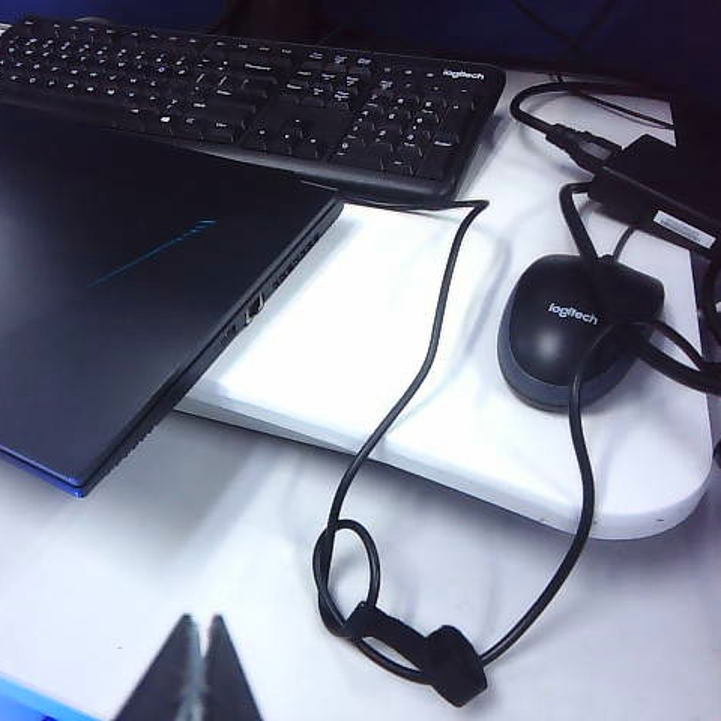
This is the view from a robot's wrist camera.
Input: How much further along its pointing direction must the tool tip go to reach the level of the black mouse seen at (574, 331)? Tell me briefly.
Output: 19.2 cm from the fingertips.
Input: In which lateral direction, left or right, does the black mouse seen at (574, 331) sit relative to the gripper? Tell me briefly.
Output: Right.
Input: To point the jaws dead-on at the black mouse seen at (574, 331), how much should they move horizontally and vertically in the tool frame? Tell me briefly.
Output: Move 13.5 cm to the right and 5.9 cm down.
